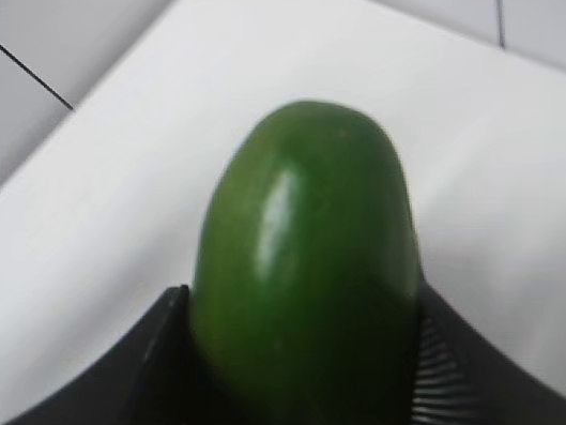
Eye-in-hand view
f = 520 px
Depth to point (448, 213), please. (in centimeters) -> 40.8
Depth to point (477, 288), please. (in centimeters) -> 37.2
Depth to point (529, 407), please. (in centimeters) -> 7.1
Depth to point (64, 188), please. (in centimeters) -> 60.5
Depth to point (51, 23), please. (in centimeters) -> 58.6
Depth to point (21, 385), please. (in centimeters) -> 50.2
